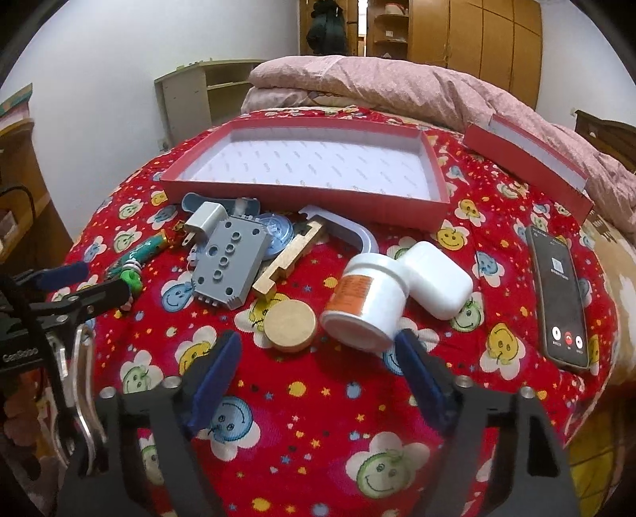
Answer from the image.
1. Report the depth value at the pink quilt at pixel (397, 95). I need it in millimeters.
585 mm
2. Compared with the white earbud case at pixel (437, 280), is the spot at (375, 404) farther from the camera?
nope
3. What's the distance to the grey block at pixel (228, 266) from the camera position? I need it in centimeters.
15.6 cm
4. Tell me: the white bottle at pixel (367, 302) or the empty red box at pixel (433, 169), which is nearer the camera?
the white bottle
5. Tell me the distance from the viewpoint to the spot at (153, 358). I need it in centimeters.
12.8 cm
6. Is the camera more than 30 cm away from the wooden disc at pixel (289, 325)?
nope
